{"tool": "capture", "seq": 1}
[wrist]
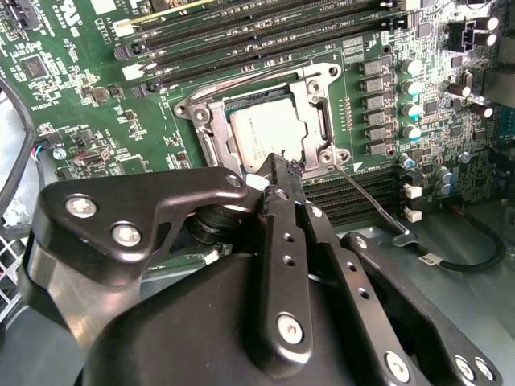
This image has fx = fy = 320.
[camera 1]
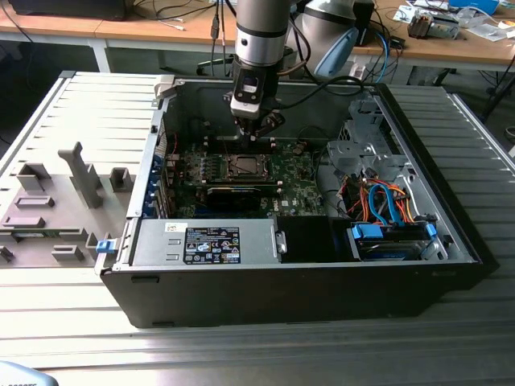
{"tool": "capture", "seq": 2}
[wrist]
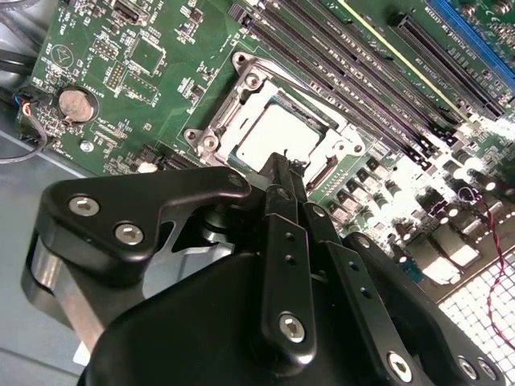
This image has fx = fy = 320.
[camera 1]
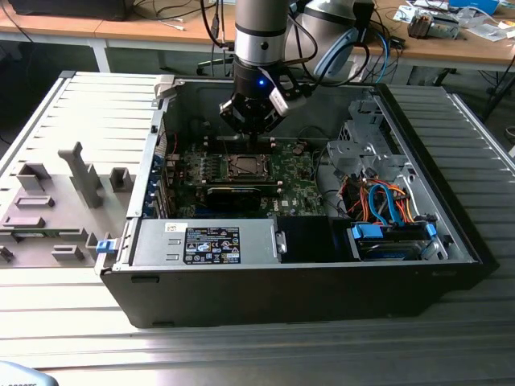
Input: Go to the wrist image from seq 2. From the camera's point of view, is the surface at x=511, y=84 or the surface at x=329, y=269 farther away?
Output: The surface at x=511, y=84.
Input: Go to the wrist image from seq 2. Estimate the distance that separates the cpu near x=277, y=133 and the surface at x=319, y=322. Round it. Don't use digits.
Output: Five inches.
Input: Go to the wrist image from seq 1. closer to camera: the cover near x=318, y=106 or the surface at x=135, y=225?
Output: The surface at x=135, y=225.
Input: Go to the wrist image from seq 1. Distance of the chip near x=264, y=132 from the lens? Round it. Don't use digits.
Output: Eight inches.
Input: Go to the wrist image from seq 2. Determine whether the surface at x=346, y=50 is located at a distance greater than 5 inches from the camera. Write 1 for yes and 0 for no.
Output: 1
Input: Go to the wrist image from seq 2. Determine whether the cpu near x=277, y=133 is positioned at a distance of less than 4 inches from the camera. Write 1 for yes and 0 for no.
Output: 0
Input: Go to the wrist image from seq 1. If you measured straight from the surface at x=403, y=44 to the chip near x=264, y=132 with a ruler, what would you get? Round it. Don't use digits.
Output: Four inches.
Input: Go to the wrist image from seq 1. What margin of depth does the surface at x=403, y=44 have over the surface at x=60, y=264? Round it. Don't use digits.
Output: Four inches.
